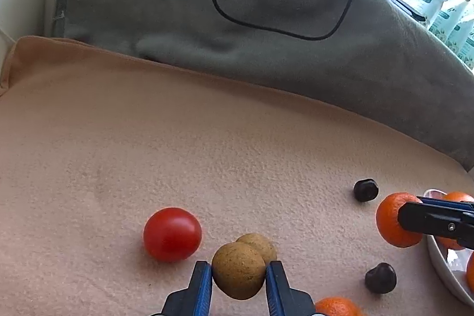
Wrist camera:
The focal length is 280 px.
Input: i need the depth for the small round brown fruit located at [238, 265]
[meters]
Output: 0.117 m.
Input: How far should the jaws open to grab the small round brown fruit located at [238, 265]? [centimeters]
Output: It measures about 2.6 cm.
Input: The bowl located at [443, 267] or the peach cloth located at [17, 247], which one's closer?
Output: Pretty sure it's the peach cloth.
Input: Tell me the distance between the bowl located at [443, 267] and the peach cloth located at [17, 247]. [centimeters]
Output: I get 31.8 cm.
